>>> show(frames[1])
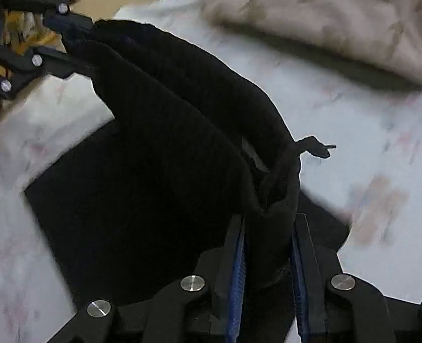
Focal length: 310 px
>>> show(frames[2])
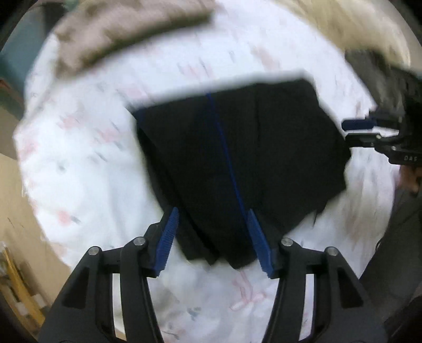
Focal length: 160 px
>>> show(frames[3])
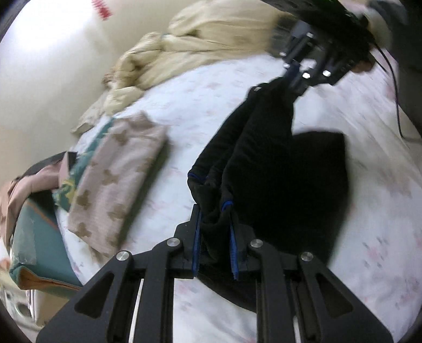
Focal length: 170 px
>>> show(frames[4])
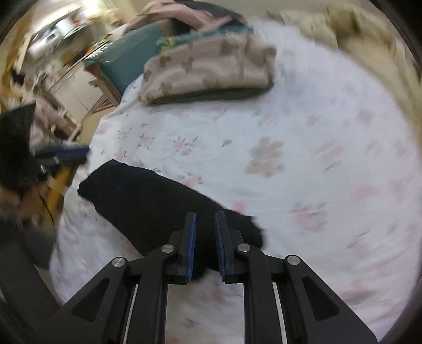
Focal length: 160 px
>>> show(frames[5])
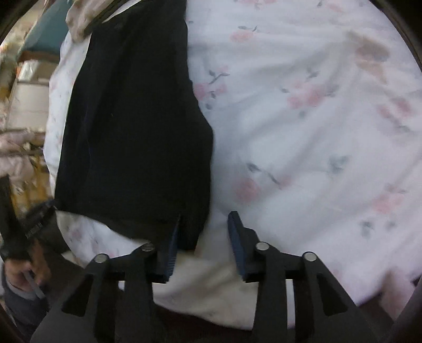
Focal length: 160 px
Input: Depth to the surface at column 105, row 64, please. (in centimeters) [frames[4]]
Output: 35.4
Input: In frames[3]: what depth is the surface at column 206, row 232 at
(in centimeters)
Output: 10.3
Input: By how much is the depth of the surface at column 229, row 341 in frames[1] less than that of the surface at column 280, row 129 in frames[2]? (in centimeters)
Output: 12.4
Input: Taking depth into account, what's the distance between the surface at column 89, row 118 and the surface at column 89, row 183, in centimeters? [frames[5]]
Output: 8.5
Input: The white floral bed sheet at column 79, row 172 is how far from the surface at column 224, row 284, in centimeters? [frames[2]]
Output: 23.2
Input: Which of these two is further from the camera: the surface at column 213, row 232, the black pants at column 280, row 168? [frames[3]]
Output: black pants at column 280, row 168
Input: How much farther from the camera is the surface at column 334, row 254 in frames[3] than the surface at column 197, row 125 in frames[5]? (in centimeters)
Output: 2.7
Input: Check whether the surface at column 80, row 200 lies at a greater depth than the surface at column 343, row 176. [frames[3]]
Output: yes
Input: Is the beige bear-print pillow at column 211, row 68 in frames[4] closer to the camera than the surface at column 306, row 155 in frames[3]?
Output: no
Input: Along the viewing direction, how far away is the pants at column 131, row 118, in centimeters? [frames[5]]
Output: 14.5
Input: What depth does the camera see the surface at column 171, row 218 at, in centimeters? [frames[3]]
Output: 31.0
